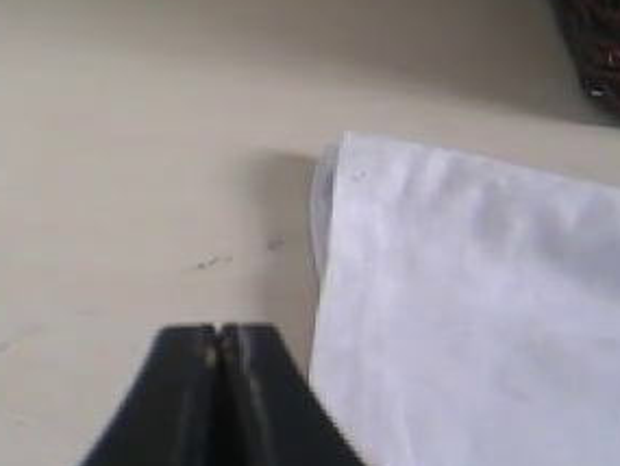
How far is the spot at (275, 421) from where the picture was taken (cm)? Roughly 9.5 cm.
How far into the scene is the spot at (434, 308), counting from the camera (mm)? Roughly 382 mm.
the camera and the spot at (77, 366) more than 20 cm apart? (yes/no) Yes.
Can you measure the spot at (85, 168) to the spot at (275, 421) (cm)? Roughly 34.0 cm.
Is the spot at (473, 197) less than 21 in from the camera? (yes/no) Yes.
